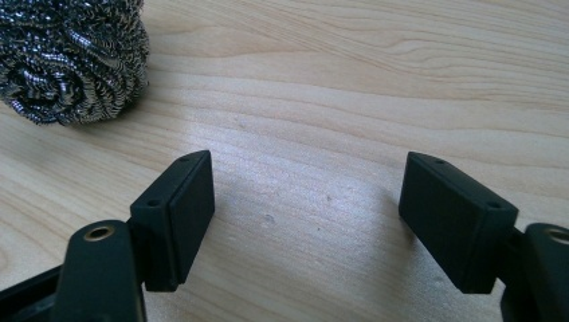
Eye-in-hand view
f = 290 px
What is the true 3D distance from the spot at pixel (x=544, y=235) to the spot at pixel (x=171, y=110)?
A) 13 centimeters
B) 24 centimeters
A
closer to camera: the spot at pixel (x=341, y=138) or the spot at pixel (x=431, y=42)?
A) the spot at pixel (x=341, y=138)
B) the spot at pixel (x=431, y=42)
A
For this image, determine the depth of the spot at pixel (x=171, y=110).
A) 13 centimeters
B) 8 centimeters
A
By how much does the camera's distance to the spot at pixel (x=354, y=226) exceed its distance to the spot at pixel (x=544, y=235), in cm? A rough figure will do.
5 centimeters
What's the z-distance of the spot at pixel (x=385, y=128) from the camera?
A) 12 centimeters
B) 7 centimeters
C) 22 centimeters
D) 38 centimeters
A
camera to the spot at pixel (x=154, y=97) distance pls
A) 7 centimeters
B) 13 centimeters
B
What is the Euclidean distance between the spot at pixel (x=385, y=128) and the spot at pixel (x=154, y=97)?
A) 10 centimeters
B) 5 centimeters
C) 3 centimeters
A
